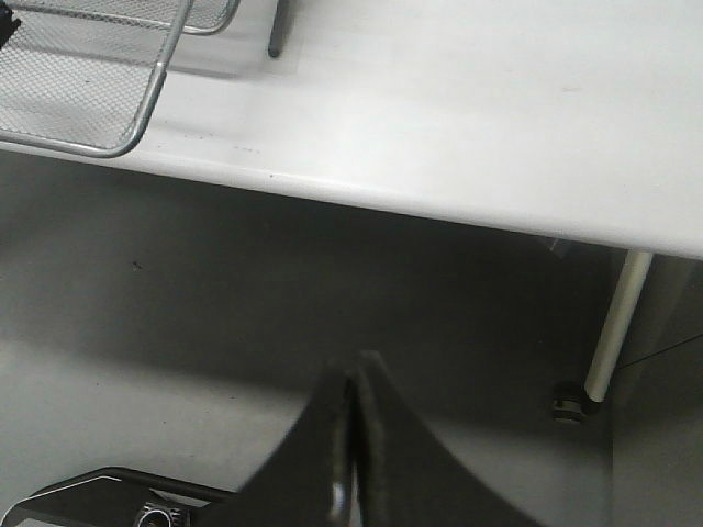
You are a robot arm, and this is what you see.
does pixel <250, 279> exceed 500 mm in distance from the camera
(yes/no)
yes

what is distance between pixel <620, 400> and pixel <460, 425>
about 278 mm

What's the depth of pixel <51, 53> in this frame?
about 450 mm

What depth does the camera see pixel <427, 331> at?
about 1087 mm

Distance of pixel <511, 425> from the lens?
about 1014 mm

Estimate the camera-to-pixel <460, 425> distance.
about 1016 mm

